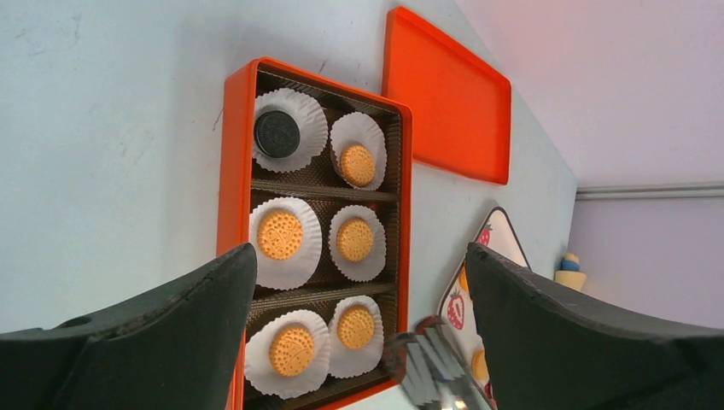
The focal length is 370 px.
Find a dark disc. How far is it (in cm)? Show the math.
Pixel: (275, 125)
Opposite edges: (277, 110), (277, 157)
Size in pixels = 157 − 110 = 47 px
Physical size ≈ 4.6 cm
Distance = focal length × physical size ÷ size in pixels = 370 × 4.6 ÷ 47 = 36.2 cm
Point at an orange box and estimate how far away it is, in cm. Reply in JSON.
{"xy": [252, 184], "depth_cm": 31.1}
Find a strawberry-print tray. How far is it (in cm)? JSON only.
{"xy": [496, 237], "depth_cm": 66.1}
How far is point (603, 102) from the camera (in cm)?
68.1
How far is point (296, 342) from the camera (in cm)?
37.3
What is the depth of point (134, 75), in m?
0.291
